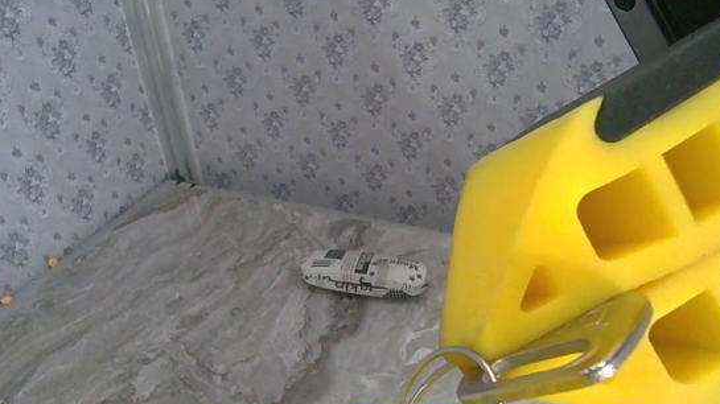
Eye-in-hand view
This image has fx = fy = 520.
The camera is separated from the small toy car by 632 mm.
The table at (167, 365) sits 562 mm from the camera.
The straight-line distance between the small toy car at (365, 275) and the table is 242 mm.
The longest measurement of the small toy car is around 159 mm.
